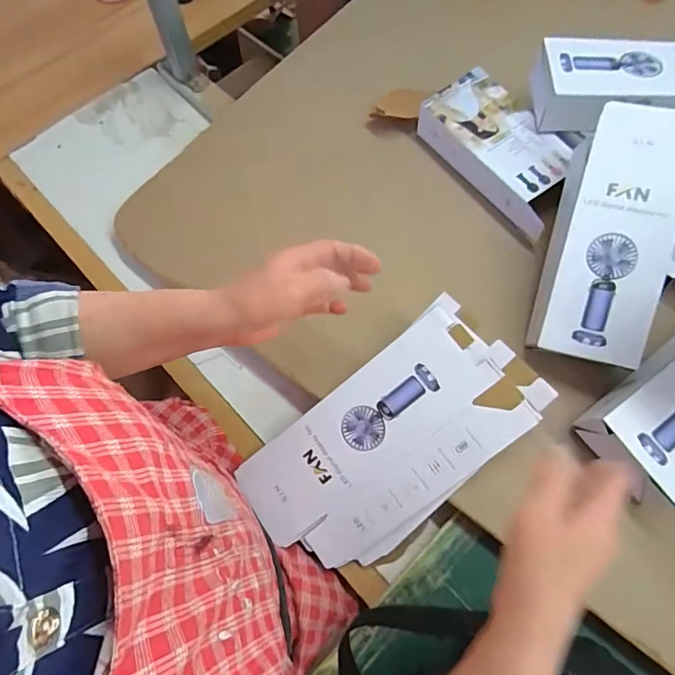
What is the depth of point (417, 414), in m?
0.47
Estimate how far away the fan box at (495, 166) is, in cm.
57.7
